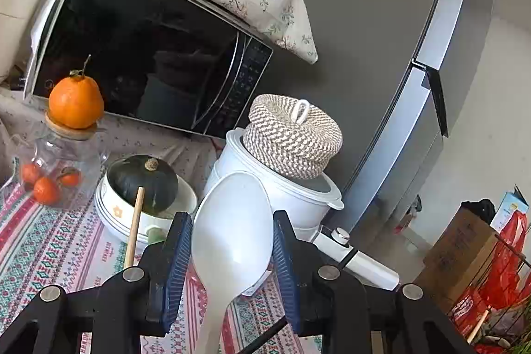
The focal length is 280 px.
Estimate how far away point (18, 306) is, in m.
0.198
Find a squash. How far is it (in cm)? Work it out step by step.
Location: (154, 174)
Endpoints: (113, 163), (175, 198)
Apparent size = sqrt((175 - 113)^2 + (198 - 163)^2) = 71 px
Real size: about 10.9 cm
Depth = focal length * real size / apparent size = 280 * 10.9 / 71 = 43.0 cm
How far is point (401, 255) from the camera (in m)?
1.856
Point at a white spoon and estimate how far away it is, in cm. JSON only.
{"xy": [234, 228], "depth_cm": 12.2}
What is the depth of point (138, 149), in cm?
59.0
